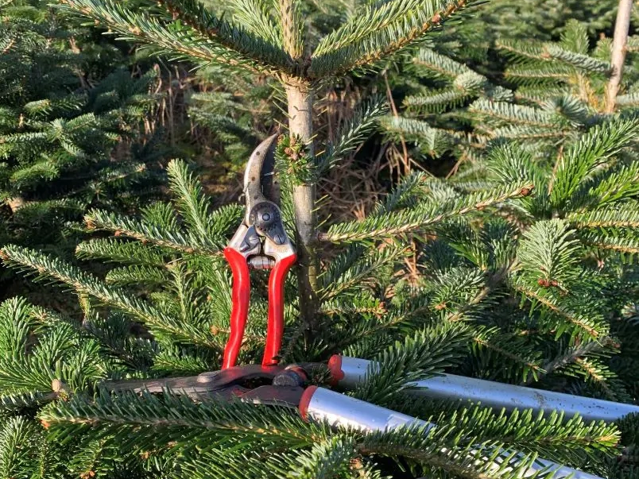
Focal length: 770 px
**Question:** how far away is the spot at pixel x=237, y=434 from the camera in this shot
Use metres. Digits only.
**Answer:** 0.559

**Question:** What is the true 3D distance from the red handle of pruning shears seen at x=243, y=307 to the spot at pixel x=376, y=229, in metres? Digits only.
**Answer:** 0.148

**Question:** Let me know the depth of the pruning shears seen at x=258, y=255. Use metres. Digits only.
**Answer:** 0.735

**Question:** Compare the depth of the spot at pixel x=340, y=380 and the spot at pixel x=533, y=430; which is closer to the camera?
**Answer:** spot at pixel x=533, y=430

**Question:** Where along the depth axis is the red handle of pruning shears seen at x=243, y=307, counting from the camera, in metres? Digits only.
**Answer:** 0.720

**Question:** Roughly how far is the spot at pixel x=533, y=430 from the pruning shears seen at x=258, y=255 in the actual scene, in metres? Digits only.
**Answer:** 0.305

